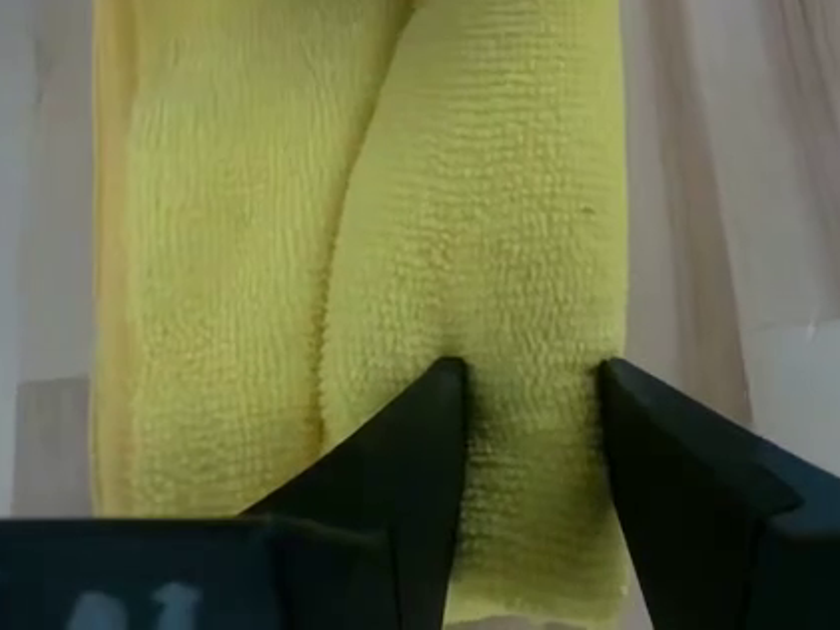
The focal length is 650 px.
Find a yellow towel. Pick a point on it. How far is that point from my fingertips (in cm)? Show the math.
Where the fingertips would meet: at (524, 391), depth ≈ 11.0 cm
Yellow towel: at (364, 208), depth ≈ 11.3 cm
Forward = object depth − fingertip depth = 11.3 − 11.0 = 0.3 cm
Right of the fingertips ≈ -2.8 cm
Down from the fingertips ≈ -3.1 cm
Total distance = √(forward² + right² + down²) = √(0.3² + (-2.8)² + (-3.1)²) = 4.2 cm
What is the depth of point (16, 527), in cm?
3.6
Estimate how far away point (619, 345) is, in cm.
10.5
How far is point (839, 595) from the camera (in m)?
0.05
